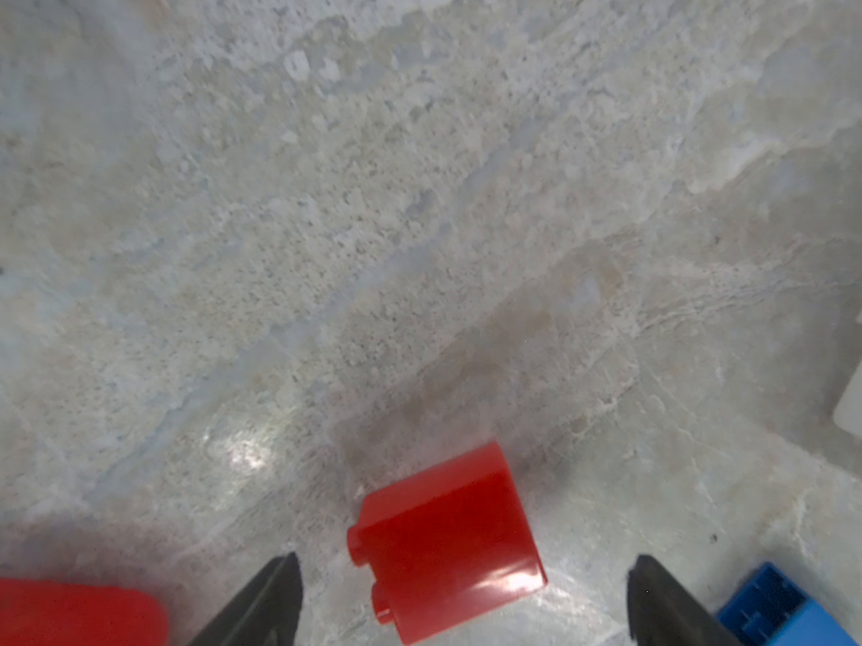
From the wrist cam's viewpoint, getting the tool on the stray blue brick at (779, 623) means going down.
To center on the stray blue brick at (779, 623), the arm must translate right.
